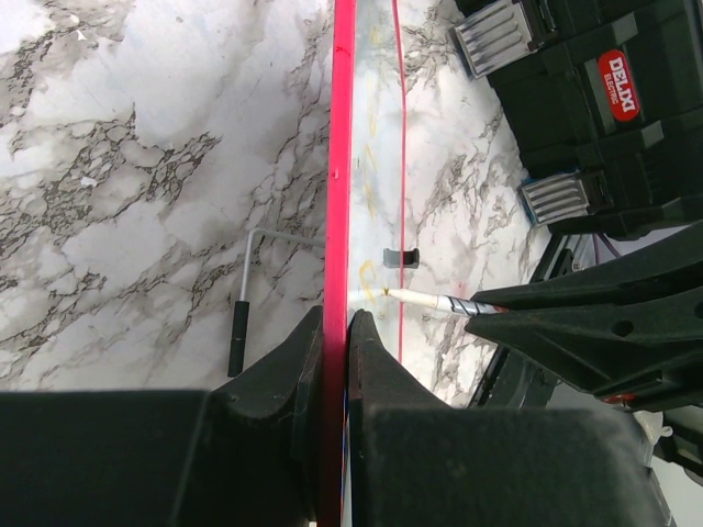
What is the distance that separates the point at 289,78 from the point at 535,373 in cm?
48.8

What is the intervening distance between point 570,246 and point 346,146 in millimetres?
656

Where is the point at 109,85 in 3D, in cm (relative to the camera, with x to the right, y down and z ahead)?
(-14.9, -11.2, 25.8)

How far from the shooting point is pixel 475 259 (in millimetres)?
509

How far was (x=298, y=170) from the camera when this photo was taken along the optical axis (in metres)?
0.35

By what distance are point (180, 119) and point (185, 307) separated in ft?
0.41

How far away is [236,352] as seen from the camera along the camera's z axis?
0.984 feet

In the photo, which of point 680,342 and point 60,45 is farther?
point 60,45

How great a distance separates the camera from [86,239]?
247 millimetres

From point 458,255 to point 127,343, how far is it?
348 mm

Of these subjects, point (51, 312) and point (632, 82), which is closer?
point (51, 312)

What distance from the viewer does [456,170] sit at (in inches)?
19.38

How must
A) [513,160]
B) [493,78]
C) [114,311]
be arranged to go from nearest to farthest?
1. [114,311]
2. [493,78]
3. [513,160]

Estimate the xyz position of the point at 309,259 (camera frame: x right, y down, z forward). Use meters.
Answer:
(-0.037, -0.007, 0.349)

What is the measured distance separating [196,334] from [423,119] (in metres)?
0.32

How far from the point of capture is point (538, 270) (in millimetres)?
618

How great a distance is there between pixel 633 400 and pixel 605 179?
0.38m

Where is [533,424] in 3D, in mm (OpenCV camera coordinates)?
(17, 15, 40)

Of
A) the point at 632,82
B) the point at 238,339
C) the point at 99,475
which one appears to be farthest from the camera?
the point at 632,82

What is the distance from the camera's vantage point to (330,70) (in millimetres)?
374

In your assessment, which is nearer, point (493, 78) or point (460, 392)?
point (460, 392)

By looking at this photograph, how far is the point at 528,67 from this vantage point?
1.644 ft

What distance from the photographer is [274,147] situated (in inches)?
13.12
